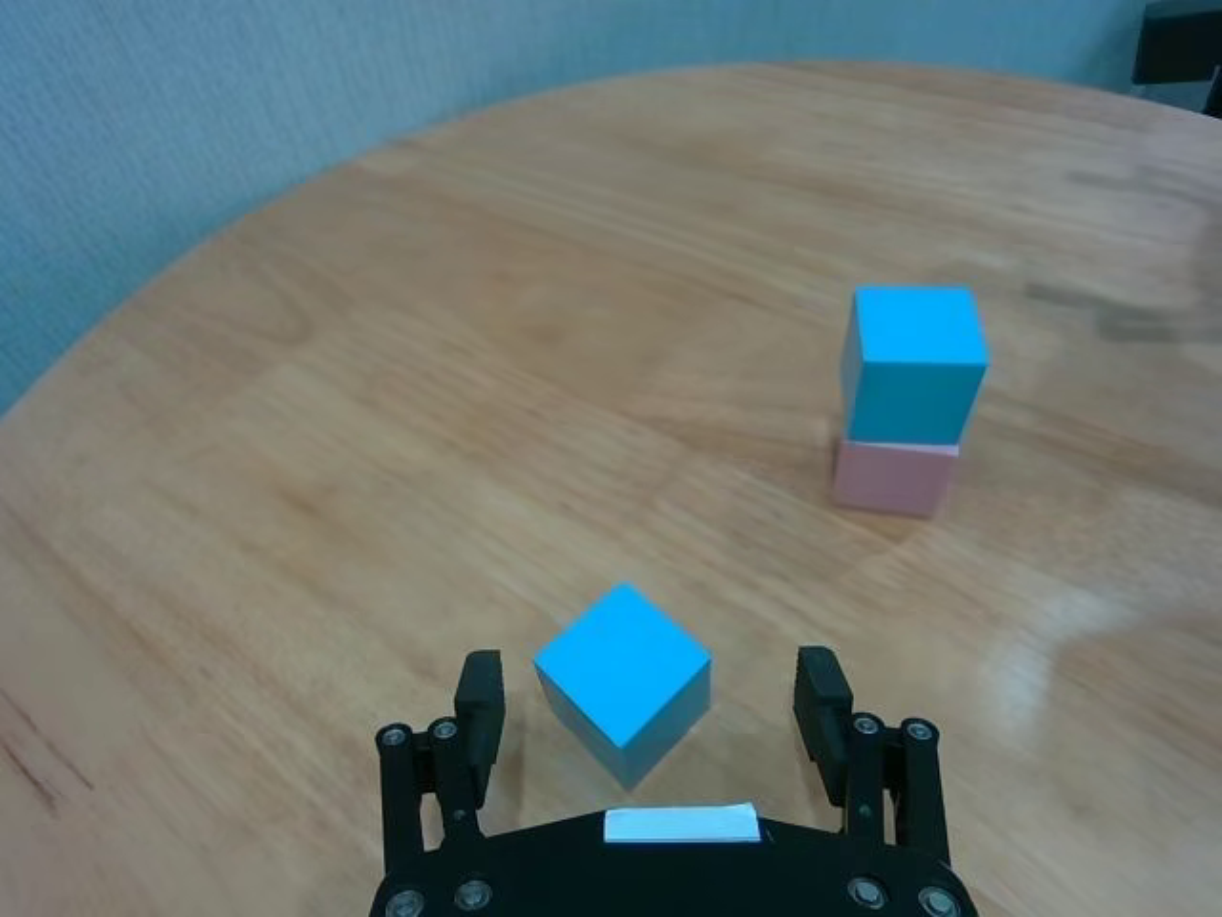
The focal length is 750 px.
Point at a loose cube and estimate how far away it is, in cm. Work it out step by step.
Location: (625, 673)
Endpoints: (573, 620), (681, 736)
Size in pixels = √((681 − 573)² + (736 − 620)²) = 158 px
Real size ≈ 3.9 cm
Depth = focal length × real size ÷ size in pixels = 750 × 3.9 ÷ 158 = 18.5 cm
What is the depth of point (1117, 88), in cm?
102.6
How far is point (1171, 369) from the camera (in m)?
0.25
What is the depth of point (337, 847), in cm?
18.1
